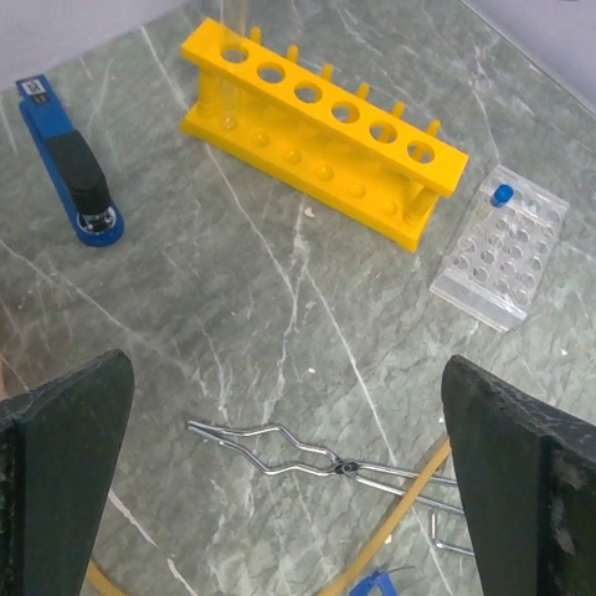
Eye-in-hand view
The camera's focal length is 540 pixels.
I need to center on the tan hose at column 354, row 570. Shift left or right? right
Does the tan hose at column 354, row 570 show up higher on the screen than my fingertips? no
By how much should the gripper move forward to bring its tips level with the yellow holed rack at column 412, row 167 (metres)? 0.244 m
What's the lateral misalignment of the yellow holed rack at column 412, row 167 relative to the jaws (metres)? right 0.081 m
